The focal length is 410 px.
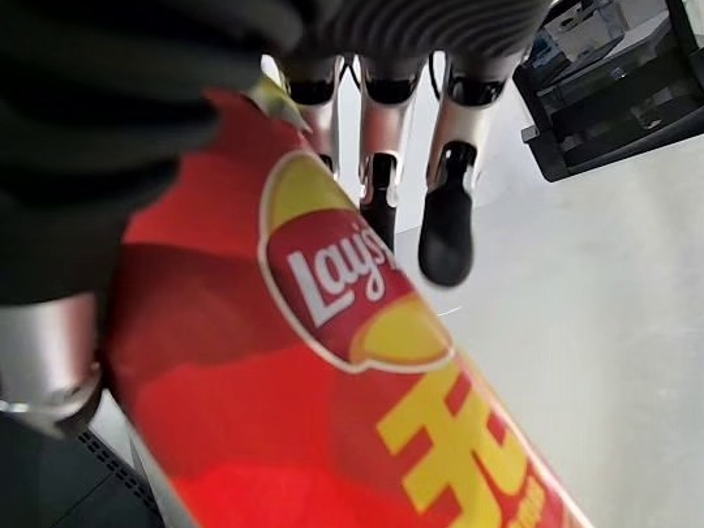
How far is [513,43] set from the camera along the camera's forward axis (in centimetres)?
8.9

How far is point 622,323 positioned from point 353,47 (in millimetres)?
381

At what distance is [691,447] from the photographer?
0.856 feet

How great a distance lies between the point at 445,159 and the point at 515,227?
0.49 metres

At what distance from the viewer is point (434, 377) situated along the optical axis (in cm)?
7.9

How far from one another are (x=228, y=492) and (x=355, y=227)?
5.4 cm

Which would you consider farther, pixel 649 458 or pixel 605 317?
pixel 605 317

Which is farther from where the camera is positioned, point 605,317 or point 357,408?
point 605,317

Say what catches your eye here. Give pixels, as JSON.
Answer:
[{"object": "red can", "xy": [378, 453]}]

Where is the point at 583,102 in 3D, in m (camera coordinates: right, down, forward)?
(0.641, -0.448, 1.157)

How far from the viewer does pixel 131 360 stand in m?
0.07

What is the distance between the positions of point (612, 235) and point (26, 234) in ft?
1.72

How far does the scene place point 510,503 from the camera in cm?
7.6

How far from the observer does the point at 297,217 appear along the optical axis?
7.9cm

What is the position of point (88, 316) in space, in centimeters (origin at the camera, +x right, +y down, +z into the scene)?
(-4.1, 0.8, 6.3)

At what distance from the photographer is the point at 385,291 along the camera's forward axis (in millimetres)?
83

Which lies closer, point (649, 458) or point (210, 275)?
point (210, 275)

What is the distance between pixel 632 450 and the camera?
278 mm
